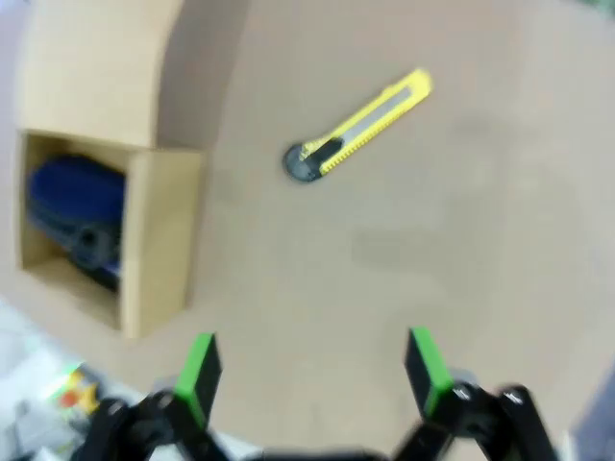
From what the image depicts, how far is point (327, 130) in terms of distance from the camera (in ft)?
0.99

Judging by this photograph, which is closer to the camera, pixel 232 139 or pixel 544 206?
pixel 544 206

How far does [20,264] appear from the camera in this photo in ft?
1.14

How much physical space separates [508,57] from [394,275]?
0.762 feet

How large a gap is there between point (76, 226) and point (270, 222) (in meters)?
0.19

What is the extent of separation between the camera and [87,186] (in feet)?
1.09

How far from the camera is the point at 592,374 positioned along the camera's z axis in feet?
0.91

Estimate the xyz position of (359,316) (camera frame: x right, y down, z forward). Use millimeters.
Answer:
(50, 76, 331)

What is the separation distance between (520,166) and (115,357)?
1.853 feet

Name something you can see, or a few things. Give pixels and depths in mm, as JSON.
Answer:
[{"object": "yellow utility knife", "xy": [359, 122], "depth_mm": 289}]

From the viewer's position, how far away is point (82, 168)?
0.35m

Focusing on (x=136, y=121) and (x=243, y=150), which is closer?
(x=136, y=121)

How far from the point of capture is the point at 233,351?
0.38 m

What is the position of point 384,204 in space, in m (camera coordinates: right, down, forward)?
(0.068, -0.031, 0.304)

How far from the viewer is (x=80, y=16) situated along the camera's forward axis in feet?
0.80

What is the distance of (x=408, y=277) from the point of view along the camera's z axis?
0.31 metres

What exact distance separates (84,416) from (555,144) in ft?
3.32

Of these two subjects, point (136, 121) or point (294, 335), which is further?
point (294, 335)
